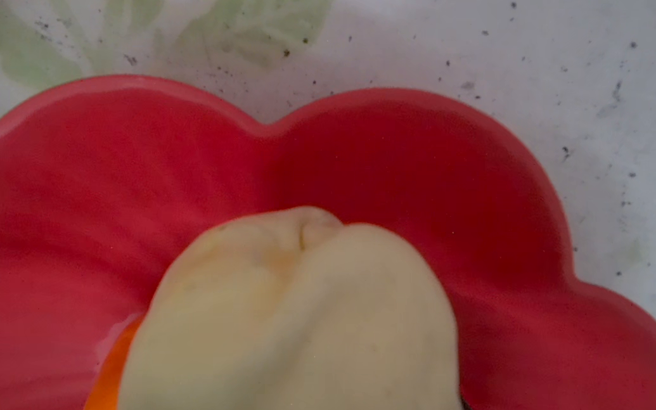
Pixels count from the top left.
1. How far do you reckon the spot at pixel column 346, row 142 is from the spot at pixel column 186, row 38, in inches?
2.9 inches.
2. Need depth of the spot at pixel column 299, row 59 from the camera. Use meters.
0.145 meters.
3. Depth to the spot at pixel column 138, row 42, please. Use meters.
0.139 meters.
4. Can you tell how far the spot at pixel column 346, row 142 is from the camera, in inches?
4.3 inches.
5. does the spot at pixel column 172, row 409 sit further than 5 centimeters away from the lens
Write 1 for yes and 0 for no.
1
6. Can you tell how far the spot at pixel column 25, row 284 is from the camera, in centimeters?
12.8 centimeters.
